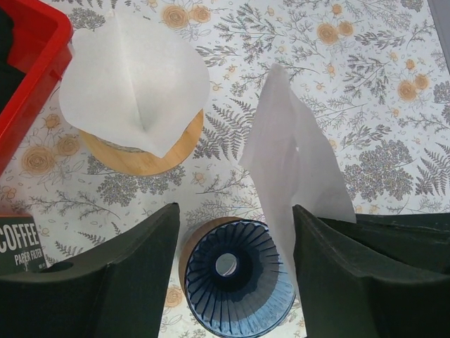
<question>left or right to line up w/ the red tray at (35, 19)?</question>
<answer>I'd say left.</answer>
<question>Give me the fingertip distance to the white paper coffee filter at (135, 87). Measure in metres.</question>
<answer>The fingertips are 0.181 metres from the white paper coffee filter at (135, 87).</answer>
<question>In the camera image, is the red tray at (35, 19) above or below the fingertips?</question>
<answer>The red tray at (35, 19) appears above the fingertips in the camera image.</answer>
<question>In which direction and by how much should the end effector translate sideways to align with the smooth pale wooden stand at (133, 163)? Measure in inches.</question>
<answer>My estimate is 3.8 inches to the left.</answer>
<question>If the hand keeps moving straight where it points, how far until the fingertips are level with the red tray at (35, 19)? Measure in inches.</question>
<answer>Looks like 11.5 inches.</answer>
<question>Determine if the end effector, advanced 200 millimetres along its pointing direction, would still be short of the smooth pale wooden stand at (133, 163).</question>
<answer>No.</answer>
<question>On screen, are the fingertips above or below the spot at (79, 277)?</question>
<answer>In the frame, the fingertips are above the spot at (79, 277).</answer>
